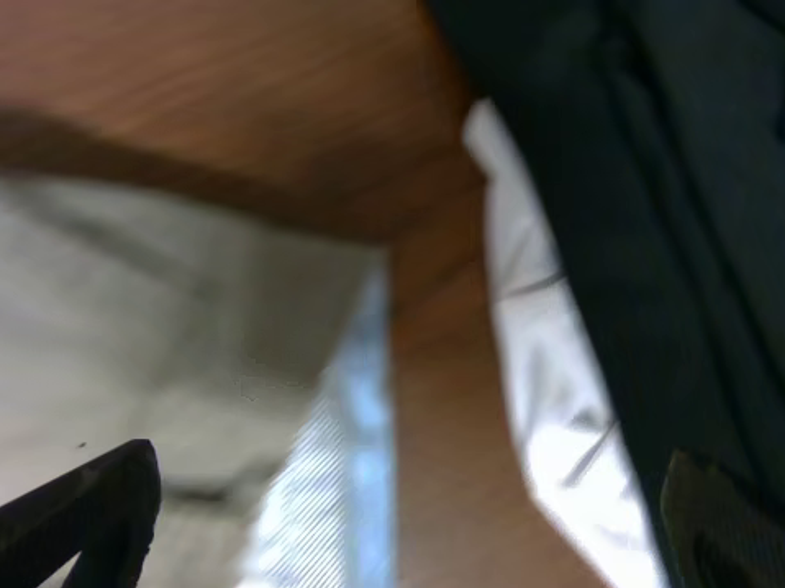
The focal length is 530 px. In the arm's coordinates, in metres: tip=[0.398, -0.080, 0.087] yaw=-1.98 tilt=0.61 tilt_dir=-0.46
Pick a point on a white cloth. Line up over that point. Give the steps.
White cloth: pixel (582, 482)
Going straight down, the gripper lands at: (402, 438)
Offset right in the image ≈ 0.063 m
Offset up in the image ≈ -0.015 m
Image right, in the arm's axes = (cos(yaw), sin(yaw)) = (cos(-1.98), sin(-1.98)) = (-0.398, -0.917)
Image up, in the arm's axes = (-sin(yaw), cos(yaw)) = (0.917, -0.398)
Move = offset right × image right + offset up × image up = 0.063 × (-0.398, -0.917) + (-0.015) × (0.917, -0.398) = (-0.039, -0.052) m
Goal = tip + move = (0.398, -0.080) + (-0.039, -0.052) = (0.359, -0.132) m
Length of the move = √((-0.039)² + (-0.052)²) = 0.065 m
Lined up to begin with (within 0.02 m)? 0.065 ≥ 0.02, so no
